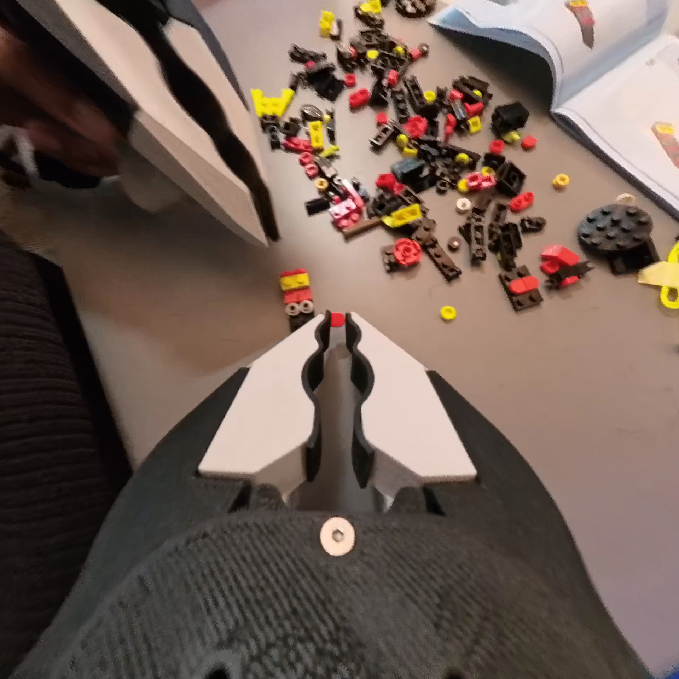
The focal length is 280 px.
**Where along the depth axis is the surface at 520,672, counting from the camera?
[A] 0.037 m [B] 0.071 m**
A

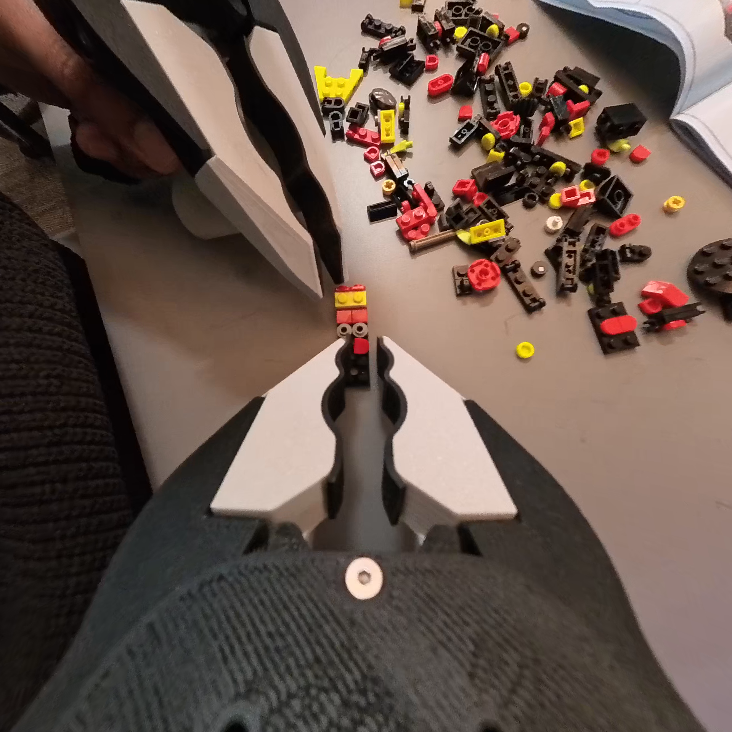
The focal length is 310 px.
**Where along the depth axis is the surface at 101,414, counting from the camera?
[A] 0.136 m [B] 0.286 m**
A

